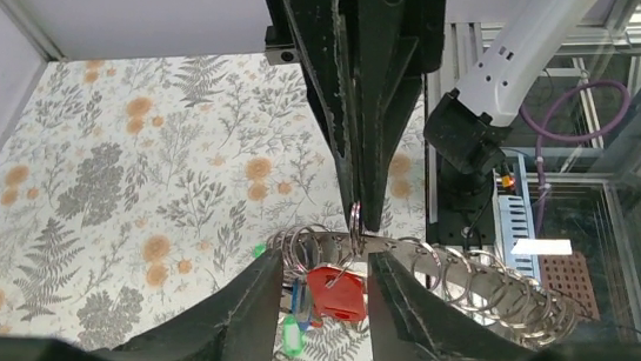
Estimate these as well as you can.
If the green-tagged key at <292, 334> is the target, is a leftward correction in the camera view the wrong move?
No
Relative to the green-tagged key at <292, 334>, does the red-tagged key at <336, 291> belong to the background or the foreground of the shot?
The foreground
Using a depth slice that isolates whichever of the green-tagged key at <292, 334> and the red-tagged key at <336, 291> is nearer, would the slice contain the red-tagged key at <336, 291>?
Yes
